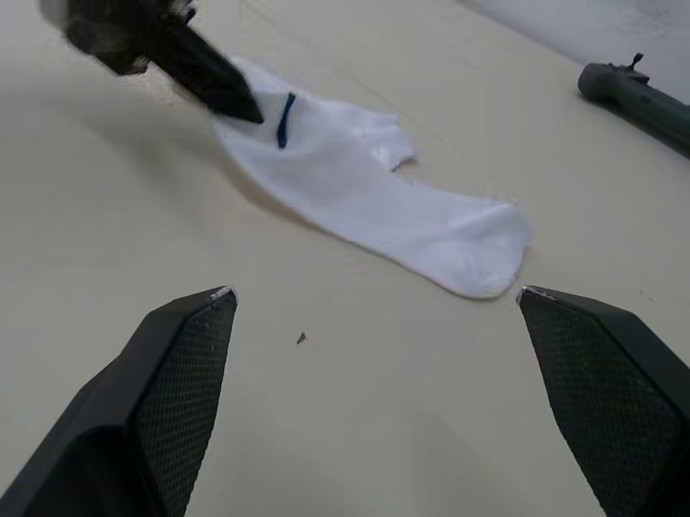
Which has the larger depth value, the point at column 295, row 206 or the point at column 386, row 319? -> the point at column 295, row 206
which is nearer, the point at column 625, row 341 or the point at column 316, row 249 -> the point at column 625, row 341
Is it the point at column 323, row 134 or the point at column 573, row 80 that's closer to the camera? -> the point at column 323, row 134
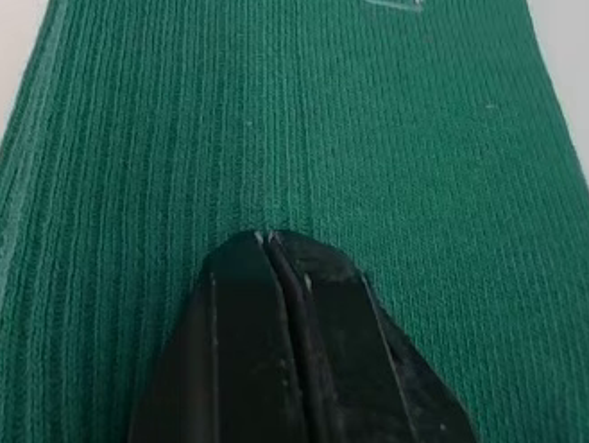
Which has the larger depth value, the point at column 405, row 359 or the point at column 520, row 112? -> the point at column 520, row 112
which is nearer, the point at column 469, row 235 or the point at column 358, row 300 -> the point at column 358, row 300
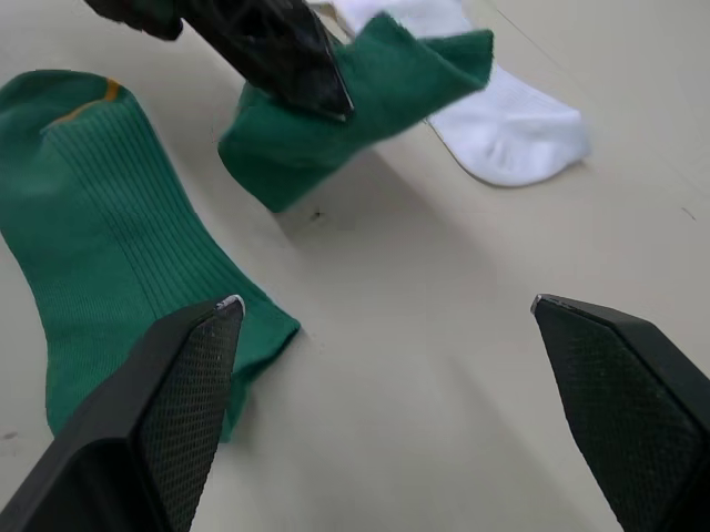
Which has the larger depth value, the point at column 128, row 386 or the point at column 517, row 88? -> the point at column 517, row 88
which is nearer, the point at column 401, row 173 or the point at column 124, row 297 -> the point at column 124, row 297
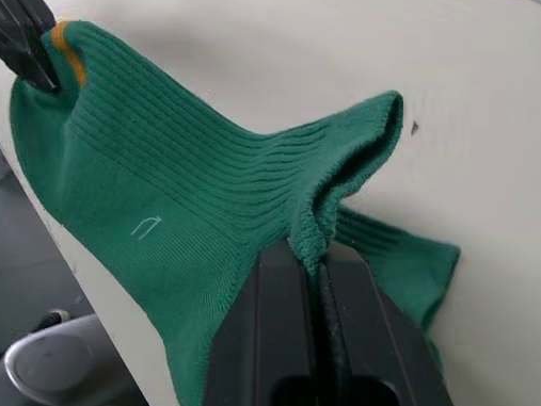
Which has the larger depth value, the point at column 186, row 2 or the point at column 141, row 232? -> the point at column 186, row 2
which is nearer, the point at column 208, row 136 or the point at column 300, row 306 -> the point at column 300, row 306
